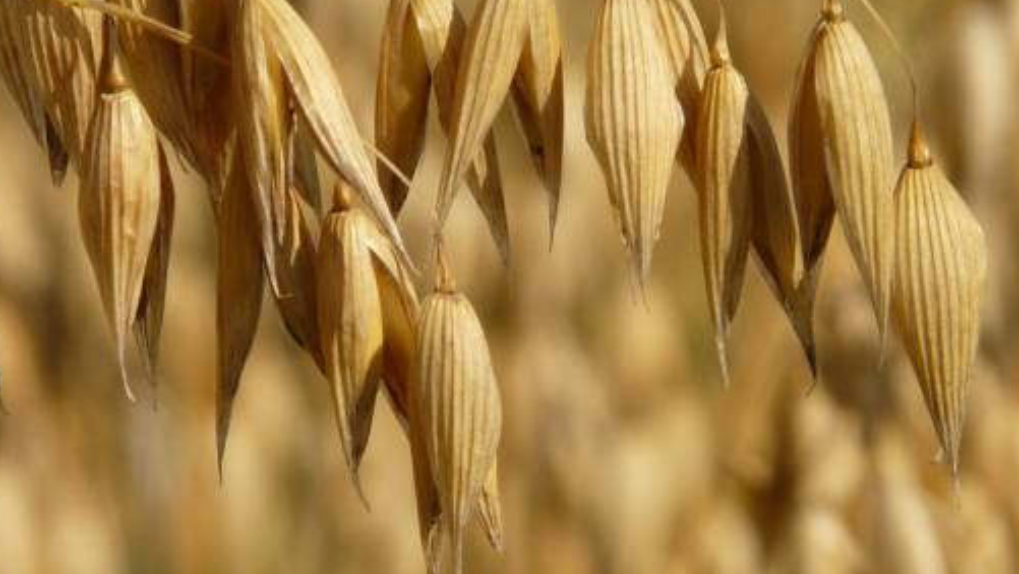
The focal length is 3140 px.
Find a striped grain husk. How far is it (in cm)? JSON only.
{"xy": [121, 204], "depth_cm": 21.2}
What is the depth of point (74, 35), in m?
0.216
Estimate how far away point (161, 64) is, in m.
0.216
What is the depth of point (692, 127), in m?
0.225
